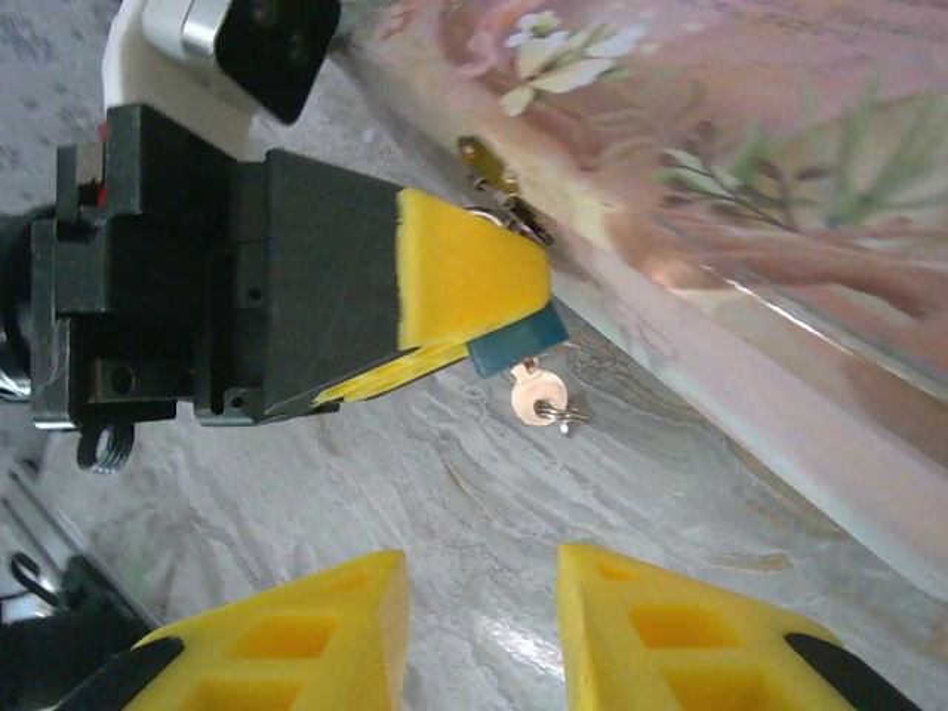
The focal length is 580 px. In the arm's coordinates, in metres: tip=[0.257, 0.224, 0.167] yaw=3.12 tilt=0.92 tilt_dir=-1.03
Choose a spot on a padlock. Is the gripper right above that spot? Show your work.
Padlock: at (514, 342)
Spot straight below the gripper: (718, 545)
Gap right in the picture: about -0.012 m
Gap up in the picture: about 0.051 m
Picture right, in the arm's axes = (cos(yaw), sin(yaw)) = (cos(3.12), sin(3.12)) = (-1.000, 0.022)
Picture up, in the arm's axes = (-sin(yaw), cos(yaw)) = (-0.022, -1.000)
Move = gap right * picture right + gap up * picture up = -0.012 * (-1.000, 0.022) + 0.051 * (-0.022, -1.000) = (0.011, -0.051) m
Target = tip + move = (0.257, 0.224) + (0.011, -0.051) = (0.268, 0.173) m
Distance to move = sqrt(0.011^2 + (-0.051)^2) = 0.052 m
Lined up (within 0.02 m)? 0.052 >= 0.02, so no
